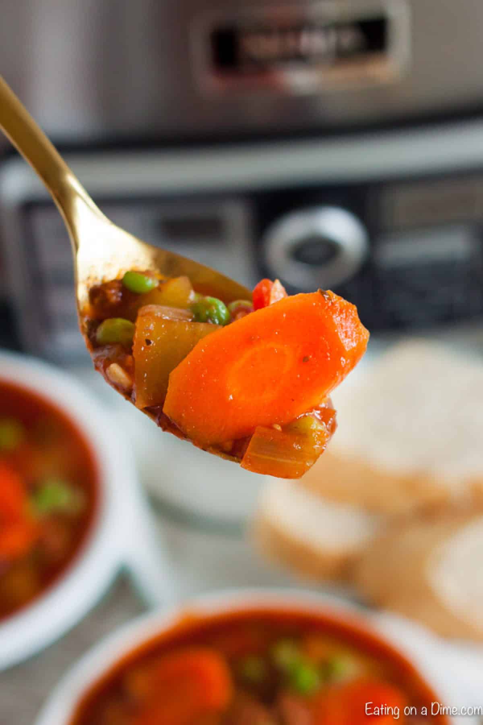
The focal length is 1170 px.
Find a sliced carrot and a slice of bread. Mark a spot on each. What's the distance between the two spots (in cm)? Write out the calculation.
Sliced carrot: pixel (265, 367), depth: about 25.3 cm
Slice of bread: pixel (311, 531), depth: about 44.5 cm
Difference across the image: about 6.7 cm
Depth difference = 44.5 - 25.3 = 19.2 cm
Total distance = sqrt(difference across the image^2 + depth difference^2) = sqrt(6.7^2 + 19.2^2) = 20.3 cm
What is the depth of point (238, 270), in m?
0.42
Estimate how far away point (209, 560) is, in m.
0.46
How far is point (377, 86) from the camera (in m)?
0.38
